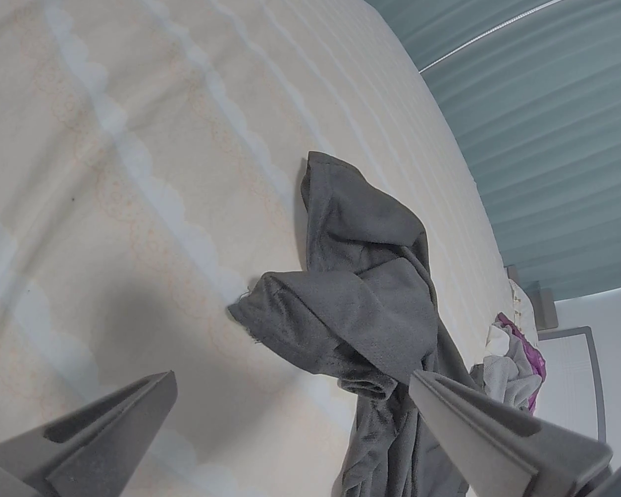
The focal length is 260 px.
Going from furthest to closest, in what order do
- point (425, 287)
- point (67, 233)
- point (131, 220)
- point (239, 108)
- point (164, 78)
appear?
point (425, 287) → point (239, 108) → point (164, 78) → point (131, 220) → point (67, 233)

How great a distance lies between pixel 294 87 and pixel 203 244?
17.6 cm

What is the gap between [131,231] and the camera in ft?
0.322

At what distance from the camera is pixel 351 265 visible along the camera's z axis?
0.188m

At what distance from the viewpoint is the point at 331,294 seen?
13.2cm

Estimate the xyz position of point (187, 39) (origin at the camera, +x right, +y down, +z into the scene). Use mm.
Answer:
(-86, -151, 141)

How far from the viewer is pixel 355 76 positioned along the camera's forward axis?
1.091ft

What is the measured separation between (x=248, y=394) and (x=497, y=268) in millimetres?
1148

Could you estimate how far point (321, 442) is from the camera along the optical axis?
0.462ft

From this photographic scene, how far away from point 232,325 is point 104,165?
100mm

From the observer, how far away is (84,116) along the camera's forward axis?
8.9 centimetres

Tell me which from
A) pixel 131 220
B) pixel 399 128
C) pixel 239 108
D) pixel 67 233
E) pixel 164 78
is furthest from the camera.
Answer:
pixel 399 128

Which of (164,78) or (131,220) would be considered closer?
(131,220)

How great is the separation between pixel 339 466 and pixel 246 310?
134 mm

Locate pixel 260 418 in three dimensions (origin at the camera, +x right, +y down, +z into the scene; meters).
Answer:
(-0.026, 0.090, 0.118)

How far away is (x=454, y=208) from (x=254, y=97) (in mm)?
520

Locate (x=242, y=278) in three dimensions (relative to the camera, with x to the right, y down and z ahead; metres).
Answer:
(-0.036, 0.016, 0.134)

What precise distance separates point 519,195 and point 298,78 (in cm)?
158.4

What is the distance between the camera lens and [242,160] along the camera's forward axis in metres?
0.153

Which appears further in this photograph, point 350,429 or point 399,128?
point 399,128

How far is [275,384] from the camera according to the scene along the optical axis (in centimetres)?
13.1

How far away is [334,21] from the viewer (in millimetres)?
375

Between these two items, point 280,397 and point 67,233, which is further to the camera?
point 280,397
